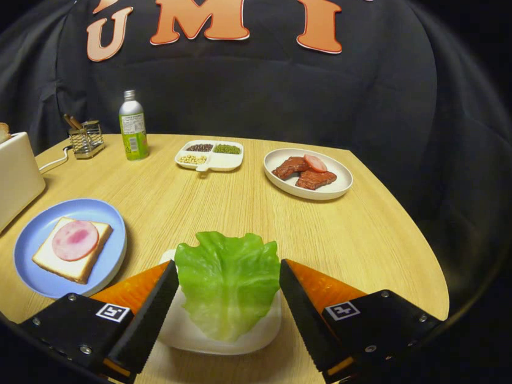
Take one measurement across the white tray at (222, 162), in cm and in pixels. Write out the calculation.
Physical size: about 17.2 cm
Edges: (175, 155), (243, 155)
Apparent size = 243 - 175 = 68 px
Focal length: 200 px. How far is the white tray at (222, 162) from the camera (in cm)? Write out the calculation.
Depth = focal length * physical size / apparent size = 200 * 17.2 / 68 = 50.6 cm
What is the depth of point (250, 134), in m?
0.730
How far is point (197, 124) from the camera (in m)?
0.736
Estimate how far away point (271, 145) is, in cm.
63.7
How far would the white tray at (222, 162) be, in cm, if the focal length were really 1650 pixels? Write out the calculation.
Depth = focal length * physical size / apparent size = 1650 * 17.2 / 68 = 417.4 cm
